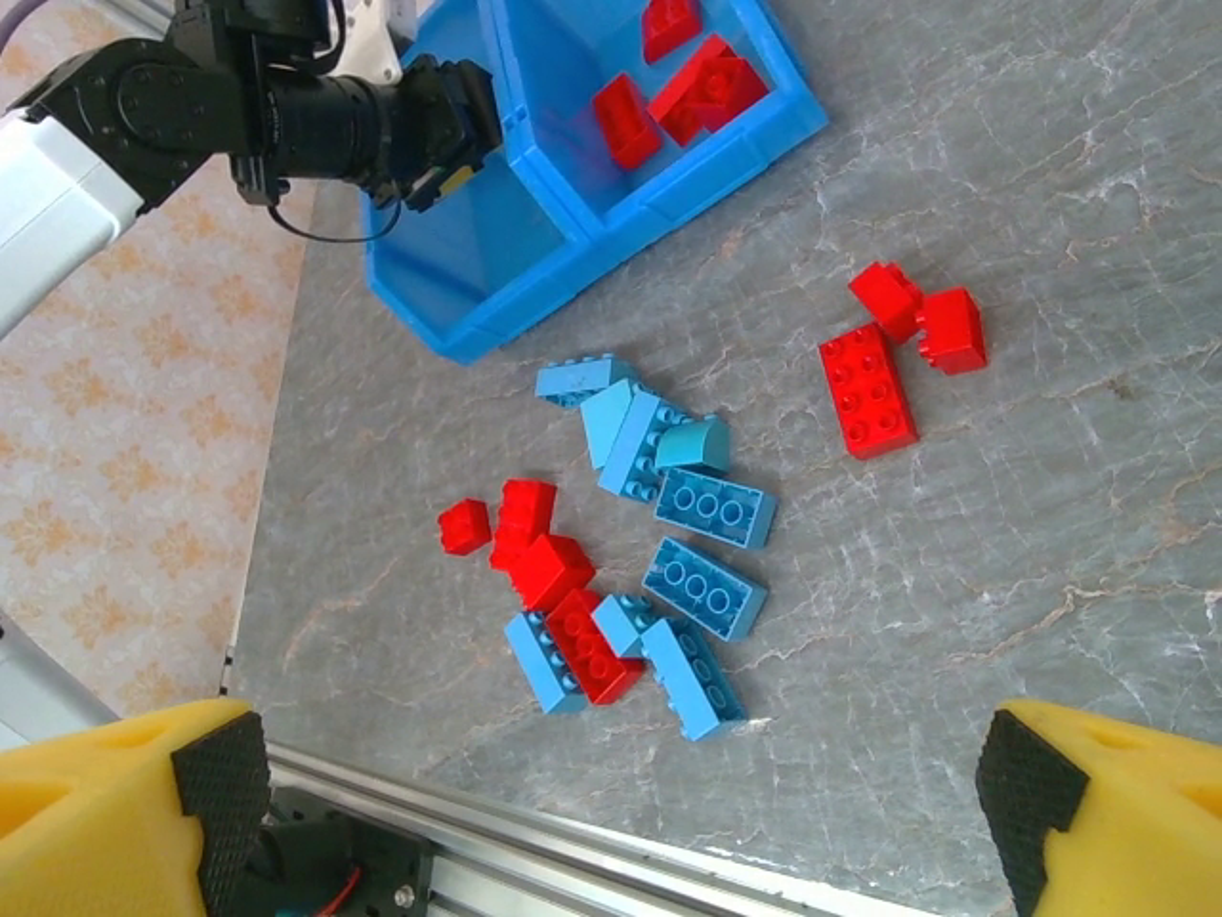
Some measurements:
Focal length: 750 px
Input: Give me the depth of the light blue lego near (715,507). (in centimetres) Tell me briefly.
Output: Its depth is about 41.3 cm.
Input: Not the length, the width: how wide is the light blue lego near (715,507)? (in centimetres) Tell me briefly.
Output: That'd be about 3.1 cm.
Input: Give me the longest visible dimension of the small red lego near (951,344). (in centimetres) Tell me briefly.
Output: close to 4.0 cm
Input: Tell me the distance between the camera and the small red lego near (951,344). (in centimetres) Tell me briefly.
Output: It's about 34.6 cm away.
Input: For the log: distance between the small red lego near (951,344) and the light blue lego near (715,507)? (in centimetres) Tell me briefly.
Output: It comes to 14.6 cm.
